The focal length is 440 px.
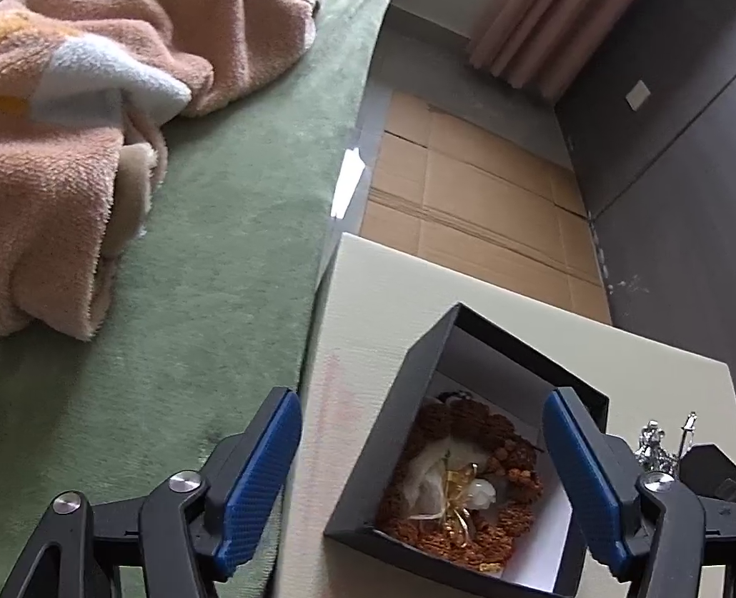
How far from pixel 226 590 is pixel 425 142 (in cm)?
112.0

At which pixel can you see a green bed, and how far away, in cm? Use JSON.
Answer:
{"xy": [244, 168], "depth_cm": 27.3}

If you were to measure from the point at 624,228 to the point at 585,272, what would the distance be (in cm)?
17.1

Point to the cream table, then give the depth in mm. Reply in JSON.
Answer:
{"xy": [372, 332], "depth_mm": 246}

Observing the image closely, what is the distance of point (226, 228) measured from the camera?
246mm

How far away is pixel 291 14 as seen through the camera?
1.033 feet

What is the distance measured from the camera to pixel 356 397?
223mm

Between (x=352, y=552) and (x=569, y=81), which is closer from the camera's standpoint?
(x=352, y=552)

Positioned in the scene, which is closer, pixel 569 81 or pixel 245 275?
pixel 245 275

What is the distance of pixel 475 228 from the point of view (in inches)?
39.22

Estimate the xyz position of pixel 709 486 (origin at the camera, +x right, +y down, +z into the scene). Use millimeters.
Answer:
(113, 67, 106)

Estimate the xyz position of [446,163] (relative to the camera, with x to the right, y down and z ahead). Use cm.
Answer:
(19.9, -35.2, 109.1)

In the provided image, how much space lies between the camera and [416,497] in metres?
0.185

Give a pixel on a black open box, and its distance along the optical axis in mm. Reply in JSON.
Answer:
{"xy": [472, 556], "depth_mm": 169}

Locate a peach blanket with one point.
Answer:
(22, 88)

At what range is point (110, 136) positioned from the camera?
17.4 centimetres

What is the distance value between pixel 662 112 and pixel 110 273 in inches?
51.22

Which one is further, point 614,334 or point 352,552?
point 614,334

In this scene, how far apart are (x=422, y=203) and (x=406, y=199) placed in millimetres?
38

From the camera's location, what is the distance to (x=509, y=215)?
1071 mm

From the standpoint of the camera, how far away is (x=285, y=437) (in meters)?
0.106
